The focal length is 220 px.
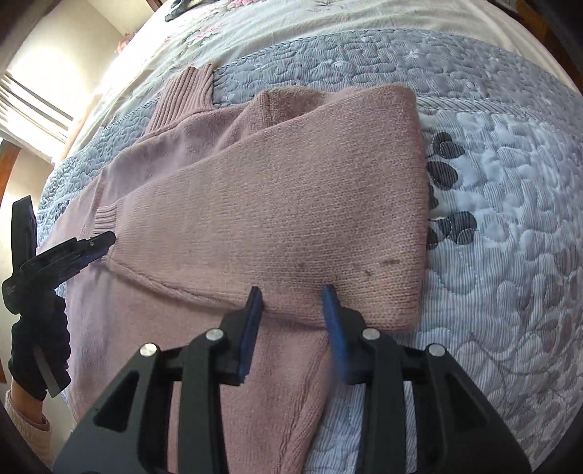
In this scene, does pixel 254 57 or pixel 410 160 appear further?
pixel 254 57

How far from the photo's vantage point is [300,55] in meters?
0.20

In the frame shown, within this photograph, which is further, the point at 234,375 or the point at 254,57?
the point at 254,57

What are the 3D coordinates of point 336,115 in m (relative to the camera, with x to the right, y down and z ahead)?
(0.029, -0.081, 0.128)

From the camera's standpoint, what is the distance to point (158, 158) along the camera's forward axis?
0.23 m

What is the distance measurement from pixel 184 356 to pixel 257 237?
0.281ft

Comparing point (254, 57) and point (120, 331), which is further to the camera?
point (254, 57)

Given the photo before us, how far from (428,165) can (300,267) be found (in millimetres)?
105

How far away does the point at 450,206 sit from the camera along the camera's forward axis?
10.9cm

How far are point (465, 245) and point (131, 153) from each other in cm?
36.6

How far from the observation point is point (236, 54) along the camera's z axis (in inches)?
9.86

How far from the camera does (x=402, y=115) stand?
110 millimetres

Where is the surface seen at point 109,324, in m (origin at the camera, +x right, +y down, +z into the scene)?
(-0.222, 0.103, 0.187)

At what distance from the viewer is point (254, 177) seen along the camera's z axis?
0.15m

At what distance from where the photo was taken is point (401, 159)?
108 mm

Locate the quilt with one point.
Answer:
(492,182)

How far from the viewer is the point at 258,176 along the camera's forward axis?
0.490ft
